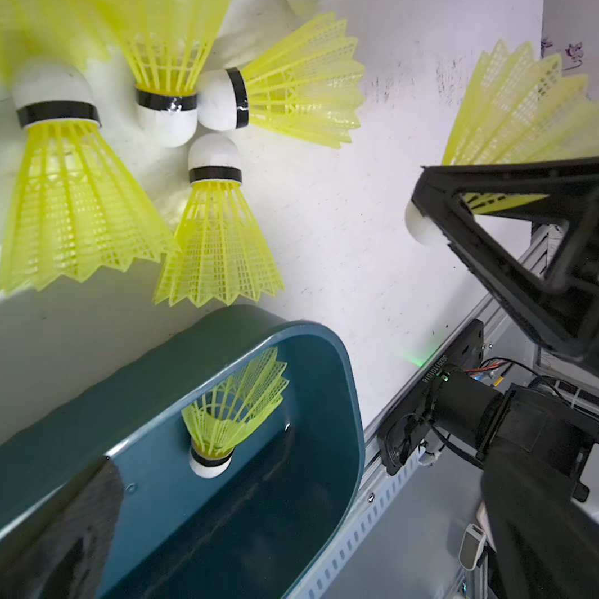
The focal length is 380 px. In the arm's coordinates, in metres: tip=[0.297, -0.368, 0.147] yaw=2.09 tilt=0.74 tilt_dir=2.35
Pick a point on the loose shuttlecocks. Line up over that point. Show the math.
Loose shuttlecocks: pixel (72, 198)
Where the gripper would land: (133, 302)
Gap right in the picture ≈ -0.026 m
Gap up in the picture ≈ 0.056 m
Picture right, in the arm's axes = (cos(yaw), sin(yaw)) = (cos(2.09), sin(2.09)) = (-0.496, 0.868)
Picture up, in the arm's axes = (-sin(yaw), cos(yaw)) = (-0.868, -0.496)
Move = gap right × picture right + gap up × picture up = -0.026 × (-0.496, 0.868) + 0.056 × (-0.868, -0.496) = (-0.036, -0.050) m
Goal = tip + move = (0.297, -0.368) + (-0.036, -0.050) = (0.261, -0.418) m
Length of the move = √((-0.036)² + (-0.050)²) = 0.062 m
Lined up already (within 0.02 m)? 0.062 ≥ 0.02, so no
